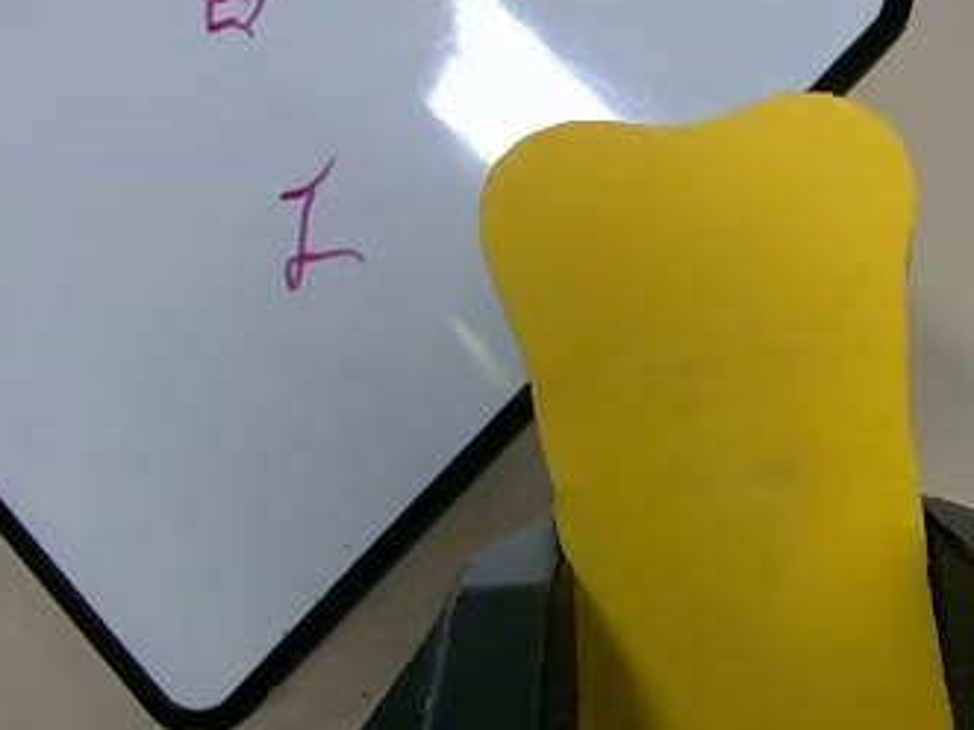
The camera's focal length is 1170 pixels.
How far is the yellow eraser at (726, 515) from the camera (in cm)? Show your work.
Actual size ≈ 2.8 cm
Edges: (560, 534), (920, 493)
Apparent size = √((920 − 560)² + (534 − 493)²) = 362 px
Depth = focal length × actual size / apparent size = 1170 × 2.8 / 362 = 9.0 cm
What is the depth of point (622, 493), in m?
0.09
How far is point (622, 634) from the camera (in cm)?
8.8
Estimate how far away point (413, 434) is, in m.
0.22
